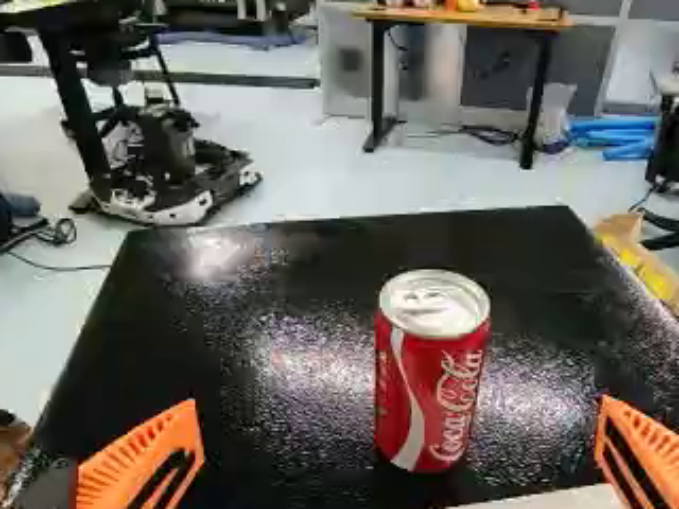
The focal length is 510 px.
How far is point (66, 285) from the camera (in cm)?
174.9
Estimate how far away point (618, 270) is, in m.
0.46
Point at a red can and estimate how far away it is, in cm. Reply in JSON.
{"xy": [431, 325], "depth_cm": 23.2}
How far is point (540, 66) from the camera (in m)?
2.50
